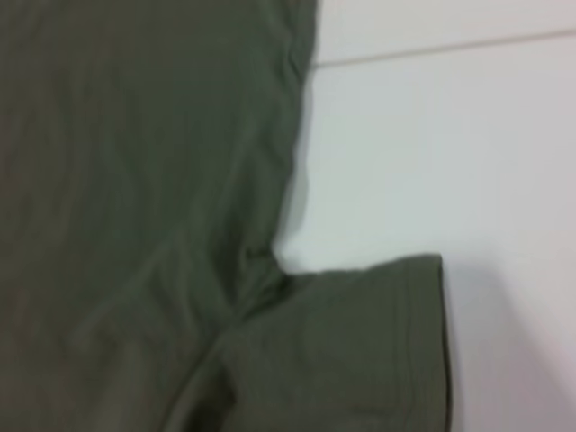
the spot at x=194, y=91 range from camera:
36.2 centimeters
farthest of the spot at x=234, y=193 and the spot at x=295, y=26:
The spot at x=295, y=26
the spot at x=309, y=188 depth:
30.8 centimeters
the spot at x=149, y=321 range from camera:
28.4 centimeters
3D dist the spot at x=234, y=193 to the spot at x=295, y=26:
13.3 centimeters
